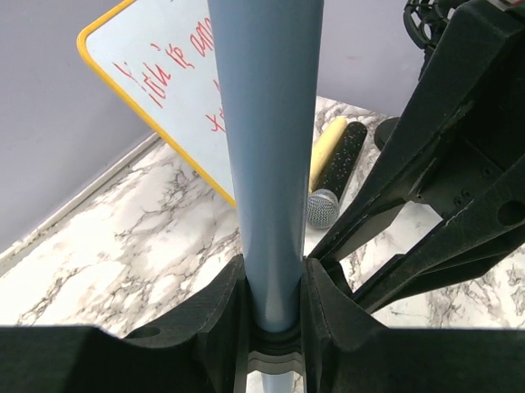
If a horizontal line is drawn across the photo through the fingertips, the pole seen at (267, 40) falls above it.
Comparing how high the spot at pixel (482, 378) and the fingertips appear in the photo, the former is lower.
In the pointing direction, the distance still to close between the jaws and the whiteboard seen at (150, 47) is 32.5 centimeters.
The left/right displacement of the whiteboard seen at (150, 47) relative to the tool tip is 15.5 centimeters left.
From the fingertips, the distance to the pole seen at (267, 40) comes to 10.3 centimeters.
